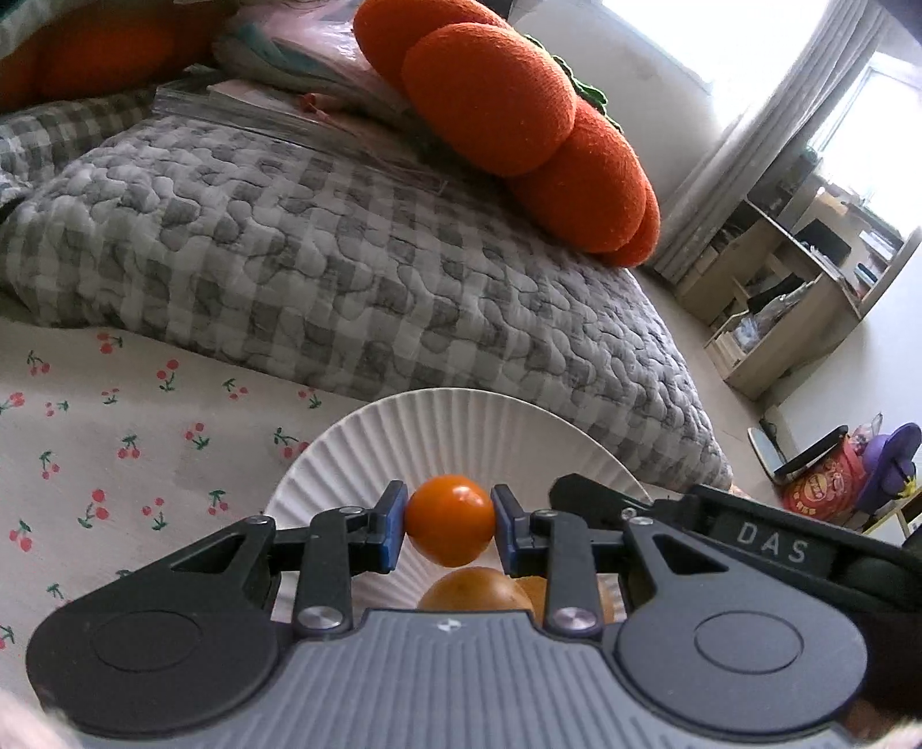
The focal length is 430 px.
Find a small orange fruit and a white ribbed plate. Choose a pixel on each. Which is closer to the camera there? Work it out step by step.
Small orange fruit: pixel (449, 518), depth: about 12.6 cm
White ribbed plate: pixel (418, 435), depth: about 18.8 cm
Comparison: 12.6 < 18.8
Answer: small orange fruit
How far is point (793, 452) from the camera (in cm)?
140.6
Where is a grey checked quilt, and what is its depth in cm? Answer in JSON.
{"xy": [286, 261], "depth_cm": 19.4}
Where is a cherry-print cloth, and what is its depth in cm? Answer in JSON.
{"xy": [136, 446], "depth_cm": 15.4}
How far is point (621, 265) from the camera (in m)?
0.389
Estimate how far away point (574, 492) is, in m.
0.142
